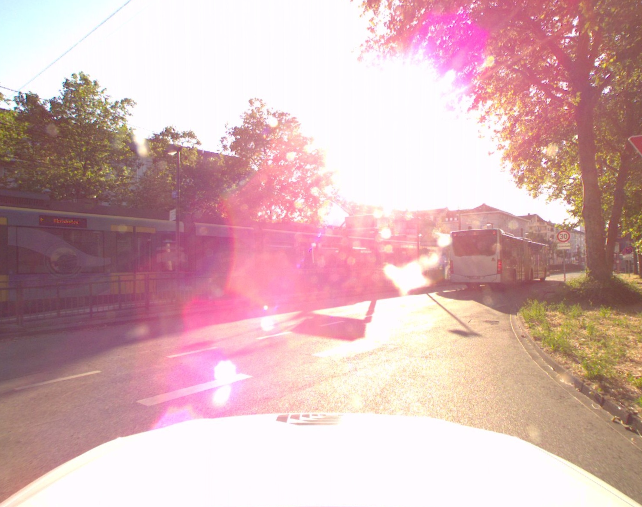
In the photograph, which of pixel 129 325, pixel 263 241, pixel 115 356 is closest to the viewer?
pixel 115 356

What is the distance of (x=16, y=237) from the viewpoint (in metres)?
10.4

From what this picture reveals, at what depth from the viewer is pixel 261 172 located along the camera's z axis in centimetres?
3676

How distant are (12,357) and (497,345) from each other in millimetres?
8110

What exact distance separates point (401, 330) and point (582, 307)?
6166 mm

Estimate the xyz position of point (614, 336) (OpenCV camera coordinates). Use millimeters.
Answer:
(5147, 1450, 7542)

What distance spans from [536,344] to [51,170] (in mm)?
29341

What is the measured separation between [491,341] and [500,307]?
20.9 feet

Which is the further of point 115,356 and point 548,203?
point 548,203

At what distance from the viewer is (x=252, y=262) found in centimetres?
1714

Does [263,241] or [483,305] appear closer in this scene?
[483,305]

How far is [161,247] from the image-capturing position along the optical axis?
1383cm

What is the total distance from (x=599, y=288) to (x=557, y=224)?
1231 cm

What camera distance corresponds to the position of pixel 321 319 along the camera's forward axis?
34.9ft

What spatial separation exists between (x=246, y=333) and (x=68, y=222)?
679cm

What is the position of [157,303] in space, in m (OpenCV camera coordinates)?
(-5.00, 1.49, 12.50)

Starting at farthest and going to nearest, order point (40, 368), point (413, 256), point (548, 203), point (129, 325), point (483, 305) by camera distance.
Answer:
point (548, 203) → point (413, 256) → point (483, 305) → point (129, 325) → point (40, 368)

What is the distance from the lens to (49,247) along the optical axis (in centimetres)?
1104

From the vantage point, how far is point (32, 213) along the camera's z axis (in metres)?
10.8

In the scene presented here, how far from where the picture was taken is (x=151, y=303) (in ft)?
40.3

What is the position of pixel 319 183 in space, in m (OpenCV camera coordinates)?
(-0.14, -6.47, 39.13)

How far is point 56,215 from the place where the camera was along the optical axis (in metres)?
11.2

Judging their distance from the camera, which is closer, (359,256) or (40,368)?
(40,368)
